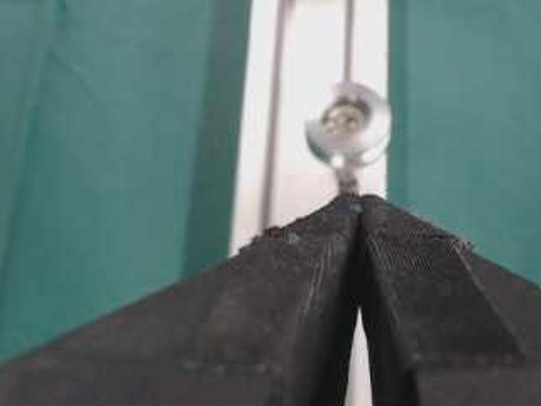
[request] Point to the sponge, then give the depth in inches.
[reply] I can't spot any sponge.
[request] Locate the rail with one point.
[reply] x=322, y=36
